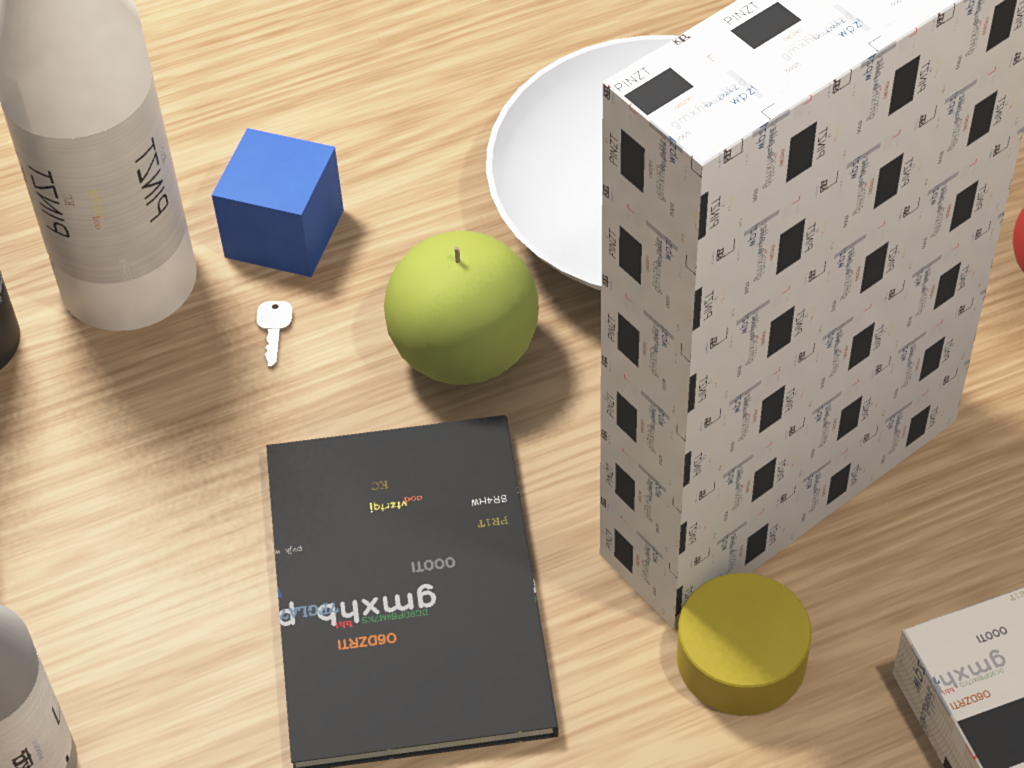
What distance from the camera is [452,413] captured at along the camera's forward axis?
1112mm

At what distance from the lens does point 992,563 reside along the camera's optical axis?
1.047 meters

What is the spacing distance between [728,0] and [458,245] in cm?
30.9

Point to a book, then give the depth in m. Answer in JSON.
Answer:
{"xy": [406, 595], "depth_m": 1.033}

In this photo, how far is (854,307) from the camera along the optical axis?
3.049 ft

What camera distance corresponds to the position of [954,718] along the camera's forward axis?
37.38 inches

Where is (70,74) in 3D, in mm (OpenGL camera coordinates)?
(-208, 146, -1003)

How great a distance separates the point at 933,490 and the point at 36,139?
18.87 inches

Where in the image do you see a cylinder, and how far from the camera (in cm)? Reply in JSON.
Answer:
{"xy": [743, 643], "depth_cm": 99.1}

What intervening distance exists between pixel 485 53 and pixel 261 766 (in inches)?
18.93

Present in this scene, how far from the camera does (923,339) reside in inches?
39.45

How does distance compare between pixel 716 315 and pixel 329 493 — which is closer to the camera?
pixel 716 315

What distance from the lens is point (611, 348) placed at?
915 millimetres

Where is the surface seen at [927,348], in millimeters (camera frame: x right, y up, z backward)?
(198, 17, -1012)

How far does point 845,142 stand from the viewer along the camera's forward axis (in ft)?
2.715

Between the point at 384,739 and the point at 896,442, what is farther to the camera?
the point at 896,442

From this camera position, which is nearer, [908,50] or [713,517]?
[908,50]

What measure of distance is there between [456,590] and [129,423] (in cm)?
20.7

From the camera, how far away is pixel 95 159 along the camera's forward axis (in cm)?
104.7
